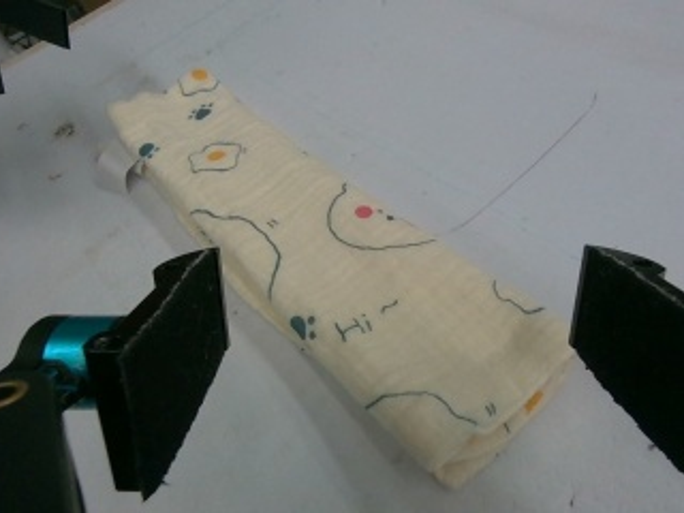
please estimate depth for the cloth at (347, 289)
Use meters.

0.18 m

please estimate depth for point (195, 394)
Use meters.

0.09 m

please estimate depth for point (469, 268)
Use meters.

0.18 m

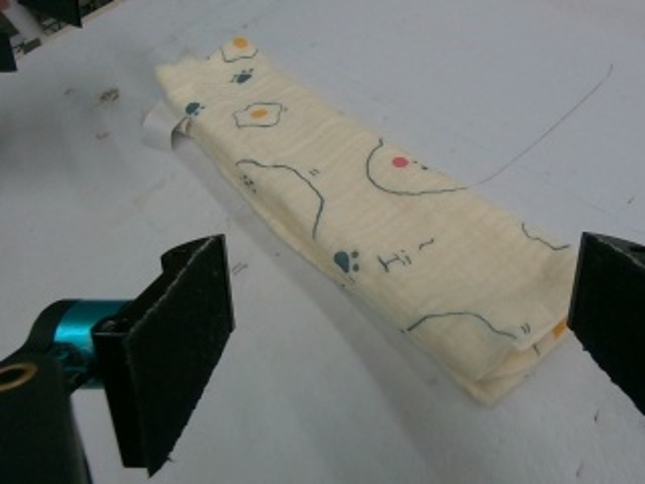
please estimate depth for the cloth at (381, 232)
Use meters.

0.18 m

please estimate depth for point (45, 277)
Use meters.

0.26 m

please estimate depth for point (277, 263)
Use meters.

0.22 m

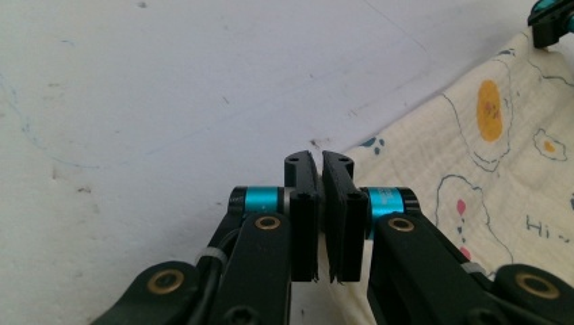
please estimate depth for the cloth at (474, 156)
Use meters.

0.19 m

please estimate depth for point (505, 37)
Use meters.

0.32 m

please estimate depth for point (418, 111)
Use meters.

0.19 m

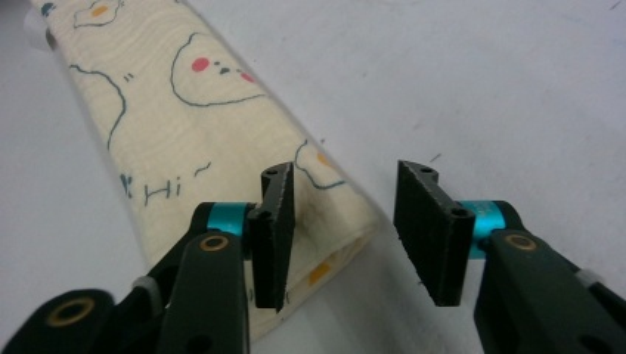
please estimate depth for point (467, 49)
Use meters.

0.13 m

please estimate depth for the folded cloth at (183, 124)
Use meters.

0.13 m

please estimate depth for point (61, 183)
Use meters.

0.17 m

